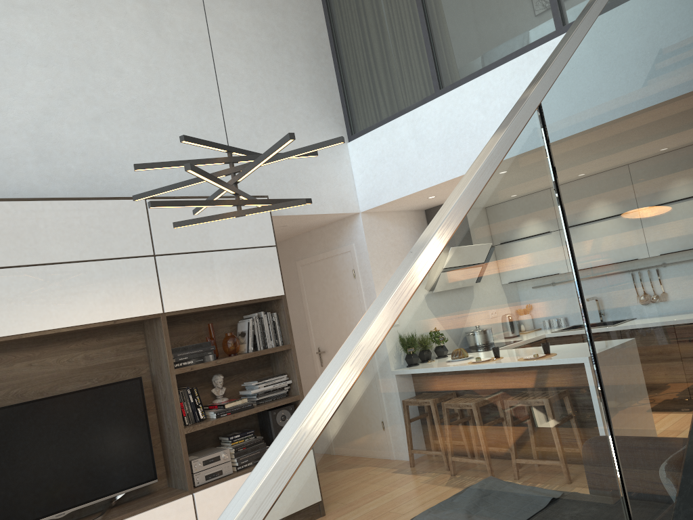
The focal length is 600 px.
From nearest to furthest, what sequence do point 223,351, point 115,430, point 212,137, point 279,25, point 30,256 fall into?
point 30,256, point 115,430, point 223,351, point 212,137, point 279,25

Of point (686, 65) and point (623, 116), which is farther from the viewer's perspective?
point (686, 65)

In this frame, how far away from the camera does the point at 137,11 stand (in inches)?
184

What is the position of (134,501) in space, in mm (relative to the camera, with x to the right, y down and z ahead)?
(-1374, 1563, 3888)

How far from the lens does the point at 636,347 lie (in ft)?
3.44

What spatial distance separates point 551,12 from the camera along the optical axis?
4.29 metres

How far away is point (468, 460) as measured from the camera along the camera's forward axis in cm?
71

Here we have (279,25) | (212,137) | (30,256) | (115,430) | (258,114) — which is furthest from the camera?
(279,25)

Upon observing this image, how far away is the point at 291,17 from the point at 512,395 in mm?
5586

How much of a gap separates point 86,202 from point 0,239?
1.81ft

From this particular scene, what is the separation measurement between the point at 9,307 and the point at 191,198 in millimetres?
1398

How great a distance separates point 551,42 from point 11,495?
4.51 metres

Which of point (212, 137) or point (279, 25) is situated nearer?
point (212, 137)

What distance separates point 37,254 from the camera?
3.54 metres

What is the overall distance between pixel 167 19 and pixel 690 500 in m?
4.89

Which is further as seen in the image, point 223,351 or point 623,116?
point 223,351

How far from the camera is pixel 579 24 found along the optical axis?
3.72 ft

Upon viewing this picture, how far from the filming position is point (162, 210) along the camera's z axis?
4113 millimetres

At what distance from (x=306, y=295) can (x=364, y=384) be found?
5.97 metres

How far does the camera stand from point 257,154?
9.53ft

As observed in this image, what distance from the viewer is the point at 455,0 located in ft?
16.1

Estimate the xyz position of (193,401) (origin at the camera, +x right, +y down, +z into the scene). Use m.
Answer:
(-1.05, 0.97, 4.12)

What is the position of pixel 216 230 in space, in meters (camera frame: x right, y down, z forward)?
(-0.94, -0.21, 4.37)
